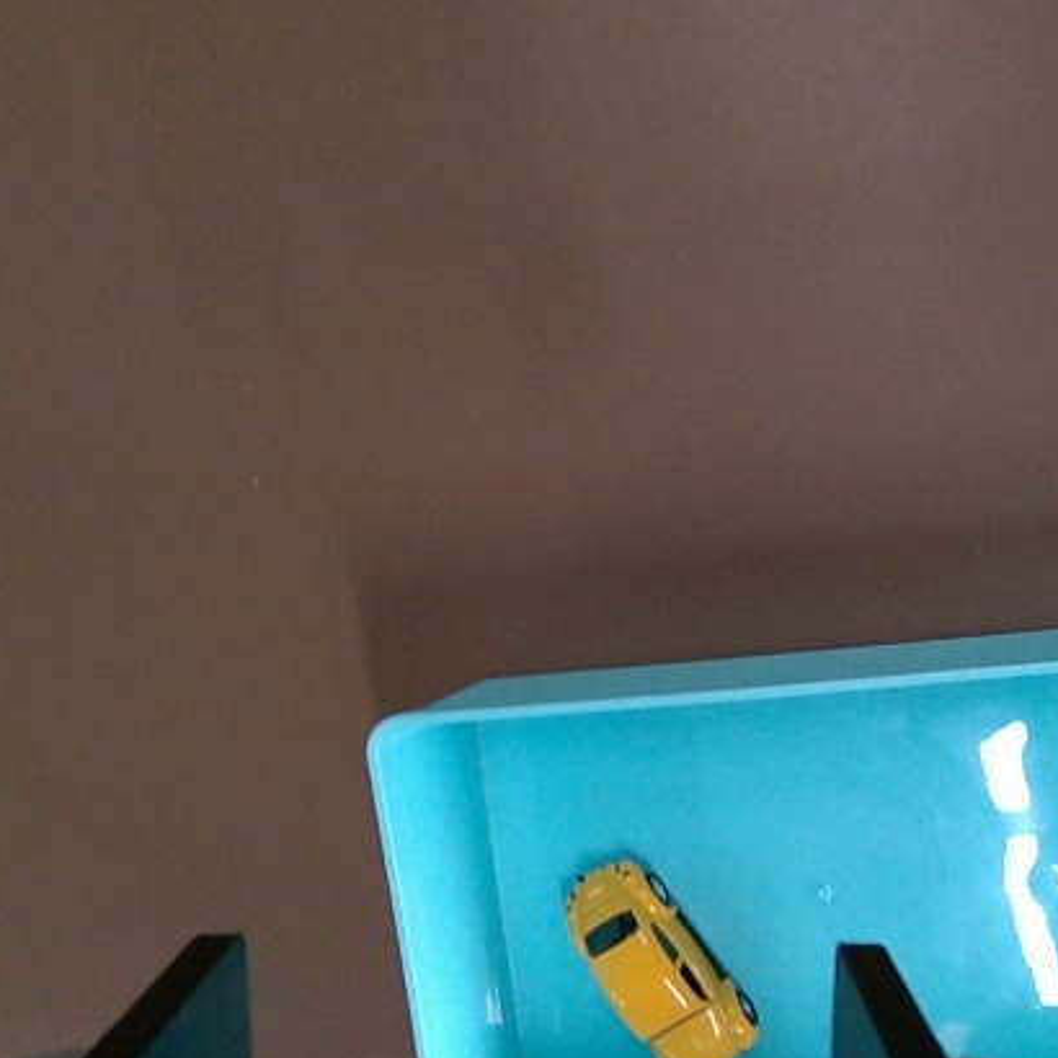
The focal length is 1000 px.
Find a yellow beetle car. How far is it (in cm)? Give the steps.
Pixel: (661, 974)
Opposite edges: (609, 1005), (698, 938)
Span in the image = √((698 - 609)² + (1005 - 938)²) = 111 px
True span ≈ 4.9 cm
Distance from the camera = focal length · true span / span in the image = 1000 · 4.9 / 111 = 44.1 cm
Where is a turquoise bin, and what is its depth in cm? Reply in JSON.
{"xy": [460, 1012], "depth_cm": 41.7}
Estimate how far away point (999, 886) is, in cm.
44.2
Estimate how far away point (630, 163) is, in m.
0.415
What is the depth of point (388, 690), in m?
0.464
